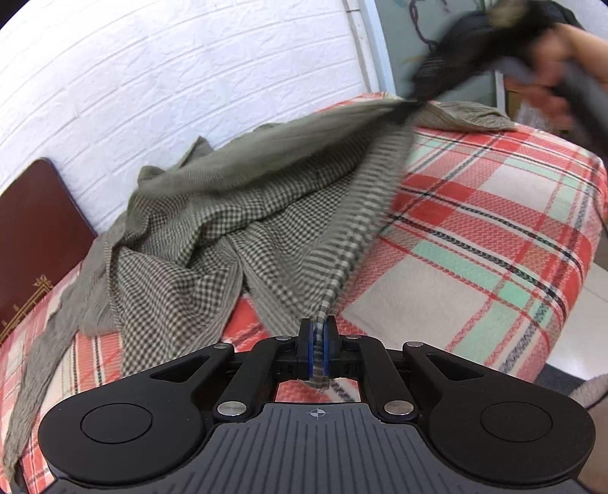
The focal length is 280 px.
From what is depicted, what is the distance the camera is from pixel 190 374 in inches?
3.12

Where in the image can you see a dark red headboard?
[34, 228]

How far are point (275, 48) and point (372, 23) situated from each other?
28.6 centimetres

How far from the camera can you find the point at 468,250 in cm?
22.0

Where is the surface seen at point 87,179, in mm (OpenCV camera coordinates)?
(-482, -161, 435)

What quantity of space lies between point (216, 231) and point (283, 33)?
20.11 inches

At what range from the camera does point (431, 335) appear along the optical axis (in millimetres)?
176

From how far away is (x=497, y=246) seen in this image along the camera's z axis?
0.212m

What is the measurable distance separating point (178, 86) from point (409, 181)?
1.592 ft

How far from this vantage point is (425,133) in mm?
406

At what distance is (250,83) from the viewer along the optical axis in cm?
51.9

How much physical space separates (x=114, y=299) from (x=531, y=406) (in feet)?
1.103

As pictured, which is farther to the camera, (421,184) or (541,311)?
(421,184)

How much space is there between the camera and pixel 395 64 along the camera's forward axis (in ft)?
2.115

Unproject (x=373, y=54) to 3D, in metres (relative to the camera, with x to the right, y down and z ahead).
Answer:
(0.154, -0.537, 0.604)

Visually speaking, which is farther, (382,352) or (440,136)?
(440,136)

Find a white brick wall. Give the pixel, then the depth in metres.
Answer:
(190, 76), 0.450 metres

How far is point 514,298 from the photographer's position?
0.173 metres

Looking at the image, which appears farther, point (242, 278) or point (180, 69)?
point (180, 69)
